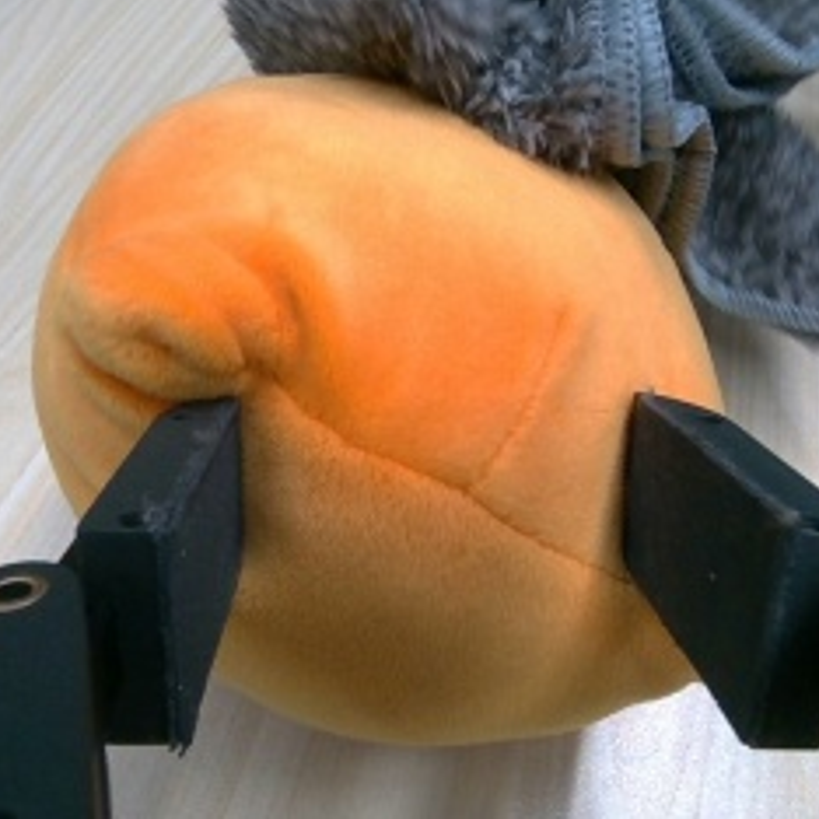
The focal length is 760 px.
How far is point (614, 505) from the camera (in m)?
0.098
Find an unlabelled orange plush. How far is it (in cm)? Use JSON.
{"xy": [379, 400], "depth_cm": 9.0}
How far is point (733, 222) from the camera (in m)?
0.171
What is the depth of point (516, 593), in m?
0.093
